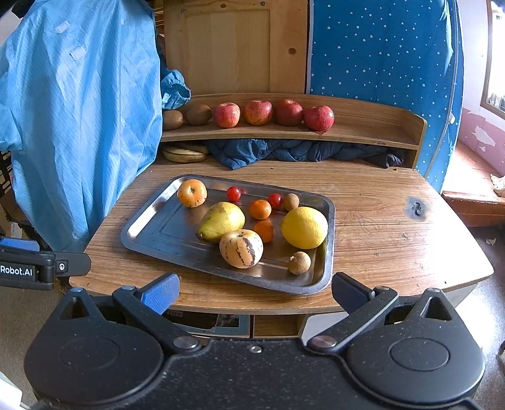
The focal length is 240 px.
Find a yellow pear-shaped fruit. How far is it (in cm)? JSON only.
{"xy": [223, 218], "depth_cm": 29.3}
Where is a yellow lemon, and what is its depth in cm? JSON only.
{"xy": [304, 226], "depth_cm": 28.4}
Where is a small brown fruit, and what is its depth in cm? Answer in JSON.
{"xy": [299, 264], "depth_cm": 26.8}
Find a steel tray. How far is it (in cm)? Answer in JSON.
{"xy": [162, 229], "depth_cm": 34.1}
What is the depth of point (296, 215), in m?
0.293
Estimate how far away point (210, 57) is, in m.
0.468
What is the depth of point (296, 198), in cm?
36.9
